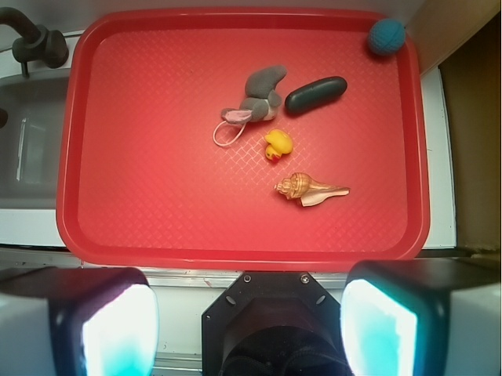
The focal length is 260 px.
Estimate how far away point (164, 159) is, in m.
0.326
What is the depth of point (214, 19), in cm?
33.0
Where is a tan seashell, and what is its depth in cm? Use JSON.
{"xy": [307, 189], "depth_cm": 28.9}
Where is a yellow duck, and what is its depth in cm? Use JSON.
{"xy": [278, 143], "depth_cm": 29.6}
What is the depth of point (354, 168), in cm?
30.8
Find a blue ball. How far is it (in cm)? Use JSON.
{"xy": [387, 35], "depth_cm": 28.7}
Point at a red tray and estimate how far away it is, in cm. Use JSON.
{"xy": [140, 157], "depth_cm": 32.8}
